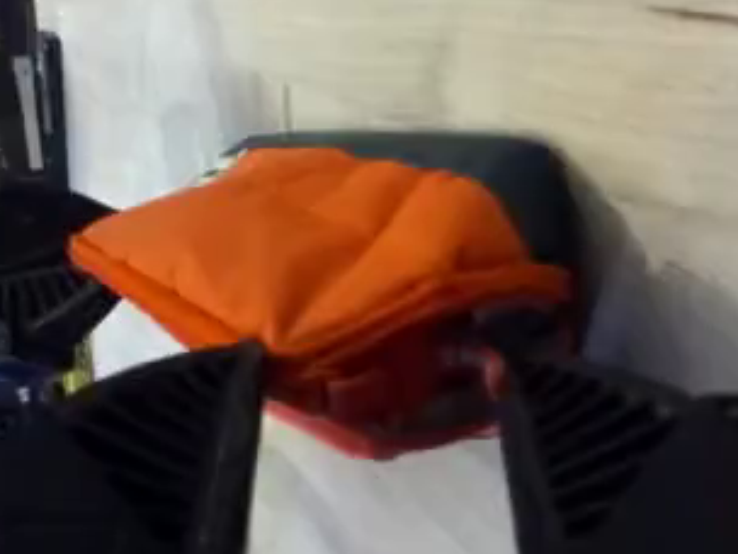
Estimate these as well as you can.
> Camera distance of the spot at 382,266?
Roughly 215 millimeters.
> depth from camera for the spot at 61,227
Roughly 376 millimeters.
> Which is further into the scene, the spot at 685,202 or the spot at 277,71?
The spot at 277,71.
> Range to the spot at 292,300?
Roughly 214 millimeters.
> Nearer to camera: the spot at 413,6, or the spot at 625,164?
The spot at 625,164.
